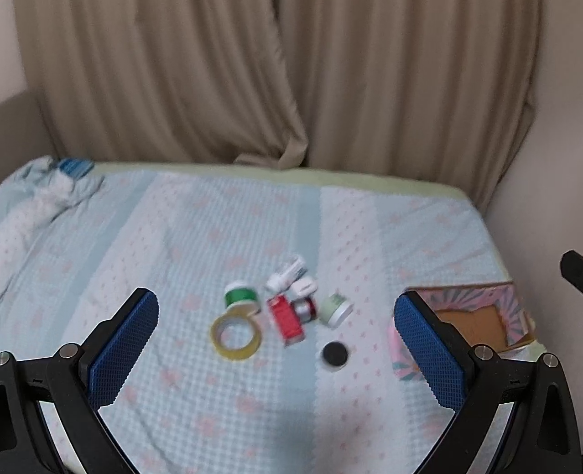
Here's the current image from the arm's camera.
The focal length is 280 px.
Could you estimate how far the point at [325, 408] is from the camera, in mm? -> About 452 mm
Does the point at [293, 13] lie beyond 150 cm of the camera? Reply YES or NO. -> NO
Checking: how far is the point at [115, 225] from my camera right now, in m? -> About 0.756 m
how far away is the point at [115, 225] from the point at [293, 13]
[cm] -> About 88.0 cm
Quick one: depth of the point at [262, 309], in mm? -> About 606 mm
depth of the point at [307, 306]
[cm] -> About 58.6 cm
